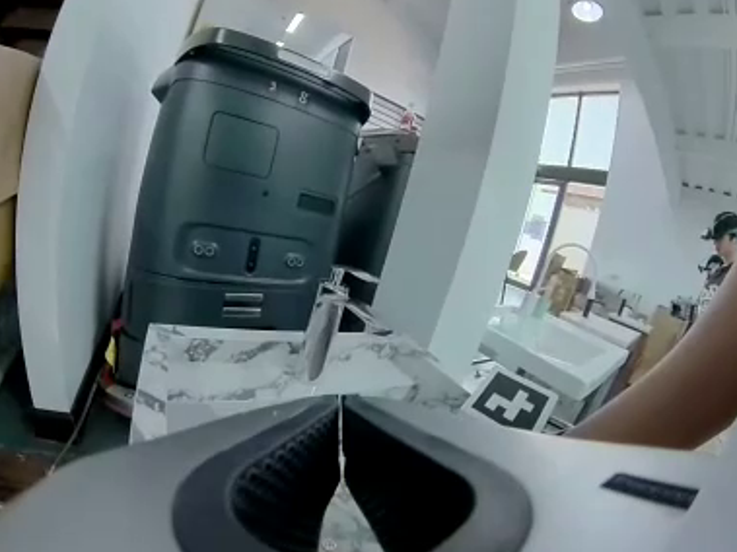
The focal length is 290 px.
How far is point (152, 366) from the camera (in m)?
0.273
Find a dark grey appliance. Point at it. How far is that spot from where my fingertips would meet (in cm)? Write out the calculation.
Where the fingertips would meet: at (358, 387), depth ~ 11.0 cm
Dark grey appliance: at (251, 208), depth ~ 66.9 cm
Ahead = object depth - fingertip depth = 66.9 - 11.0 = 55.9 cm
Right of the fingertips ~ -21.0 cm
Down from the fingertips ~ -15.5 cm
Straight-line distance = sqrt(ahead**2 + right**2 + down**2) = sqrt(55.9**2 + (-21.0)**2 + (-15.5)**2) = 61.7 cm
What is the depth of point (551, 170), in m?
4.907
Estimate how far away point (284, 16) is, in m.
3.715
